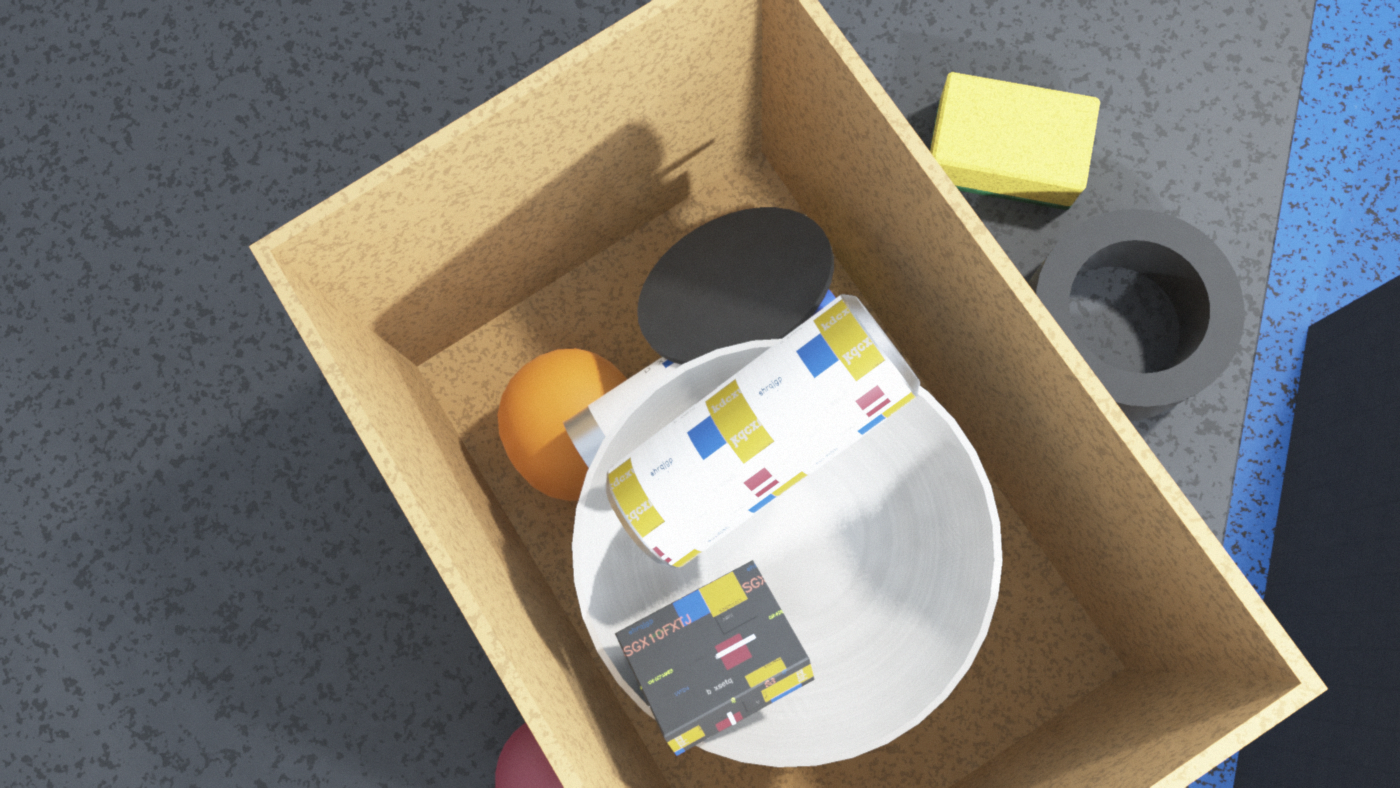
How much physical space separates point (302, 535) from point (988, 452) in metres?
0.399

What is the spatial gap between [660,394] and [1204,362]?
310mm

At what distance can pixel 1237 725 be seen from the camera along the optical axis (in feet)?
1.439

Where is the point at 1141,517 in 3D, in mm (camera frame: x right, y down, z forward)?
(184, 52, 491)

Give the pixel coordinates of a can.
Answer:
[760, 433]

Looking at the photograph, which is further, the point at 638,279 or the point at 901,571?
the point at 638,279

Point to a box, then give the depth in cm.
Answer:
(715, 657), 50.1 cm

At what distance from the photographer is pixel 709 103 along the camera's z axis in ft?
2.026

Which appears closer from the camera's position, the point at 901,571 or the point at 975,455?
the point at 975,455

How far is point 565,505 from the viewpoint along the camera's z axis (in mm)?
685

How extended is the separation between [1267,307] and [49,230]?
1.402 meters

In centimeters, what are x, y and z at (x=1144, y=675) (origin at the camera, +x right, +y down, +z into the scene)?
(22.9, 14.5, 60.6)

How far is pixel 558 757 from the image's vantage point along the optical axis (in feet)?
1.464

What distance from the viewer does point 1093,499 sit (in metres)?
0.533

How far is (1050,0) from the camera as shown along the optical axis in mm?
737

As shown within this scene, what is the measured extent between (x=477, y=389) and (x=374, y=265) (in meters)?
0.155

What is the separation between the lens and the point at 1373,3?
63.64 inches

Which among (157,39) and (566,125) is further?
(157,39)

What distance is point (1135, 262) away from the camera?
0.686 m
